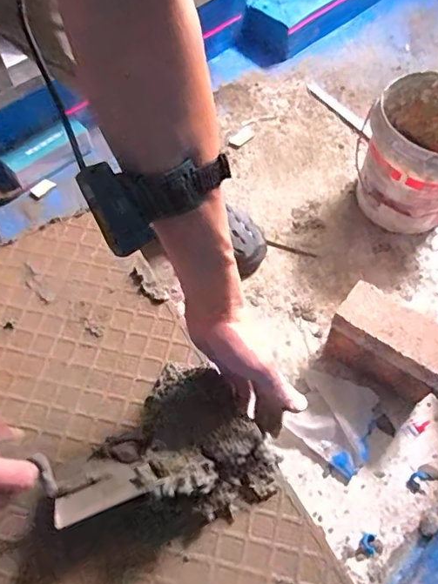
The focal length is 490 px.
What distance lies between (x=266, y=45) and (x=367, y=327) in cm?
96.5

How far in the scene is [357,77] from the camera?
4.396 feet

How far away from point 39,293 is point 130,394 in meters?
0.17

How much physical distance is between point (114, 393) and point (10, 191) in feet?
2.35

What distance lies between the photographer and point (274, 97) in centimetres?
130.0

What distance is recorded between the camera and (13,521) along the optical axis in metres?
0.47

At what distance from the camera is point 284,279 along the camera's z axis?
3.276ft

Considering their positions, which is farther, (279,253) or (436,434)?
(279,253)

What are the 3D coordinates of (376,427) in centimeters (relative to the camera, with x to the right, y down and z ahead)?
(27.5, 23.7, 83.7)

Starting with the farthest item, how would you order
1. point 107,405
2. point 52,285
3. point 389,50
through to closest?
point 389,50
point 52,285
point 107,405

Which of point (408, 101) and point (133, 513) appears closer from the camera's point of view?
point (133, 513)

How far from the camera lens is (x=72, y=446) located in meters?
0.50

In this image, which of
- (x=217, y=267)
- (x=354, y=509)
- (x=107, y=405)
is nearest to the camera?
(x=217, y=267)

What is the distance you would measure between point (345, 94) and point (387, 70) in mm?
165

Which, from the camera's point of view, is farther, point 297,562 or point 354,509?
point 354,509

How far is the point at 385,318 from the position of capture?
0.78 m

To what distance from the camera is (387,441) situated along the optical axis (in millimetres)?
818

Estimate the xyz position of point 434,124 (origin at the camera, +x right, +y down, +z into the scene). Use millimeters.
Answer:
(468, -361, 1042)

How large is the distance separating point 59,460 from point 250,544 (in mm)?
205

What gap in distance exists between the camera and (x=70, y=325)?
22.34 inches

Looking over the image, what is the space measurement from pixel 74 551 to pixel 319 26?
1569 mm

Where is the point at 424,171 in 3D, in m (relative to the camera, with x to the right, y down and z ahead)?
(0.376, -0.220, 0.879)

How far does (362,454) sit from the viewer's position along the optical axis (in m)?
0.80
